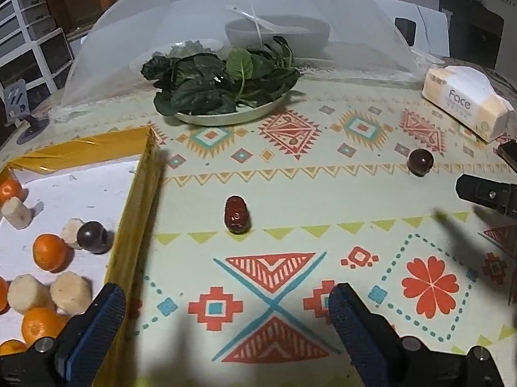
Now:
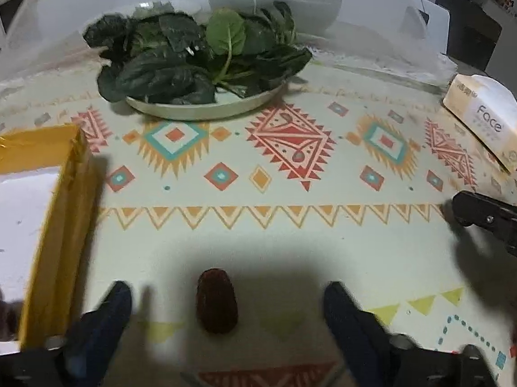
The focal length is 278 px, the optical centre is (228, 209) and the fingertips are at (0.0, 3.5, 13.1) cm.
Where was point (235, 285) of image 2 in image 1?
[250, 211]
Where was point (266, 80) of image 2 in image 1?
[269, 95]
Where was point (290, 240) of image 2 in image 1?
[285, 187]
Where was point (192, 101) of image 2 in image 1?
[221, 112]
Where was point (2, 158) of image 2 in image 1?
[90, 152]
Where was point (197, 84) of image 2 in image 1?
[223, 100]
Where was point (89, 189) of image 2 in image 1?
[156, 168]
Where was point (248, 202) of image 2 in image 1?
[259, 168]
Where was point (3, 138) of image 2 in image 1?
[91, 137]
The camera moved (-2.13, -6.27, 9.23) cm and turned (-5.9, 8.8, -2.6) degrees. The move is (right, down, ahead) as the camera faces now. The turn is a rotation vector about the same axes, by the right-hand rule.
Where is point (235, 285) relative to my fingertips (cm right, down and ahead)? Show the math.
In image 1: (250, 211)
Lens distortion: small
With the camera's turn undone = (250, 211) rotated by (5.9, -8.8, 2.6) degrees = (208, 182)
Shift in y = 182 - 285 = -103 px
Pixels from centre = 182 - 209 = -27 px
Depth = (focal length * move down - pixels from centre * move ahead) / shift = (278 * (-6.27) - (-27) * 9.23) / (-103) = (-1743.06 - (-249.21)) / (-103) = -1493.85 / (-103) = 14.5 cm
Right of the camera = (x - centre x) * depth / focal length = (235 - 228) * 14.5 / 278 = 0.4 cm
Down from the camera = (y - centre y) * depth / focal length = (285 - 209) * 14.5 / 278 = 4.0 cm
From the fingertips = (right, down, depth) - fingertips = (0.4, 4.0, 14.5) - (0.0, 3.5, 13.1) = (0.4, 0.5, 1.4) cm
Between the fingers? maybe
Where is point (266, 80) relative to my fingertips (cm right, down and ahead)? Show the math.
In image 1: (269, 95)
Lens distortion: significant, but it mostly cancels in the depth
With the camera's turn undone = (269, 95) rotated by (5.9, -8.8, 2.6) degrees = (233, 63)
Shift in x = 233 - 266 = -33 px
Pixels from centre = 233 - 228 = 5 px
Depth = (focal length * move right - pixels from centre * move ahead) / shift = (278 * (-2.13) - 5 * 9.23) / (-33) = (-592.14 - 46.15) / (-33) = -638.29 / (-33) = 19.3 cm
Right of the camera ~ 2.9 cm
Down from the camera ~ -9.7 cm
From the fingertips = (right, down, depth) - fingertips = (2.9, -9.7, 19.3) - (0.0, 3.5, 13.1) = (2.9, -13.2, 6.2) cm
Between the fingers? no
